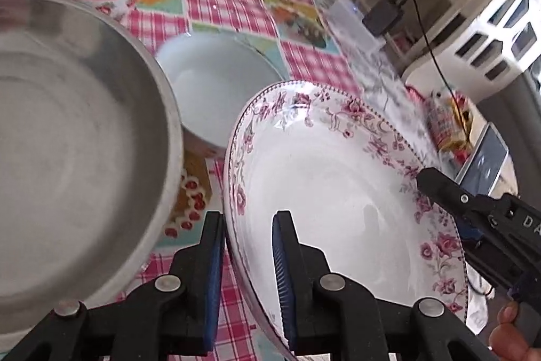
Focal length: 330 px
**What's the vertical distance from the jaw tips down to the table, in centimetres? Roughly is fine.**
10 cm

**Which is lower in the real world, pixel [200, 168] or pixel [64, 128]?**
pixel [200, 168]

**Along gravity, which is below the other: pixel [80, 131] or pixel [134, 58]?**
pixel [80, 131]

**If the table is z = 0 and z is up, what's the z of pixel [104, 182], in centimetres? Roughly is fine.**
3 cm

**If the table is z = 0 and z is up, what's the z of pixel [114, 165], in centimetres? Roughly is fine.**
3 cm

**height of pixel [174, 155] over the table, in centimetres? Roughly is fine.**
6 cm

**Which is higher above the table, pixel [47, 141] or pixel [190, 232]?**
pixel [47, 141]

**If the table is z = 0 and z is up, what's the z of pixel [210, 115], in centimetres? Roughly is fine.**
2 cm

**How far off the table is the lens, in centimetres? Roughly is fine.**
21 cm

